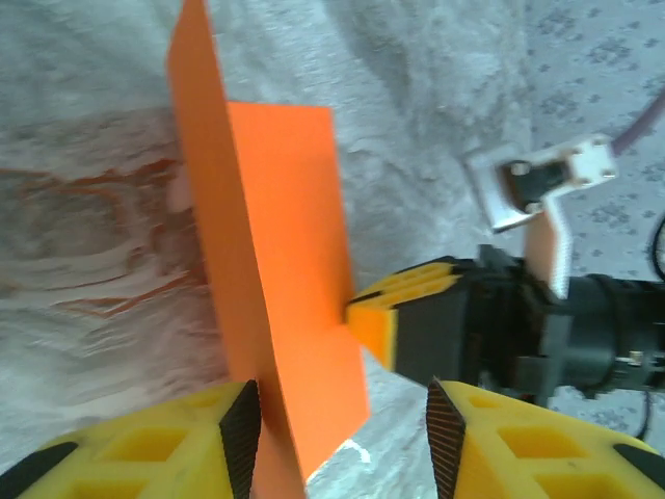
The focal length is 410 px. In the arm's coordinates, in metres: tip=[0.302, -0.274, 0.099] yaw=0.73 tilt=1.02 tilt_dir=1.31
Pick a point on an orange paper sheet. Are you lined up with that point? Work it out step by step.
Orange paper sheet: at (262, 161)
Going straight down, the gripper lands at: (150, 354)
Gap right in the image ≈ 0.044 m
Gap up in the image ≈ 0.078 m
Image right, in the arm's axes = (cos(yaw), sin(yaw)) = (cos(0.73), sin(0.73)) = (0.745, 0.667)
Image up, in the arm's axes = (-sin(yaw), cos(yaw)) = (-0.667, 0.745)
Move = gap right · image right + gap up · image up = 0.044 · (0.745, 0.667) + 0.078 · (-0.667, 0.745) = (-0.019, 0.087) m
Target = tip + move = (0.302, -0.274) + (-0.019, 0.087) = (0.283, -0.187) m
Length of the move = √((-0.019)² + 0.087²) = 0.089 m
Lined up (within 0.02 m)? 0.089 ≥ 0.02, so no
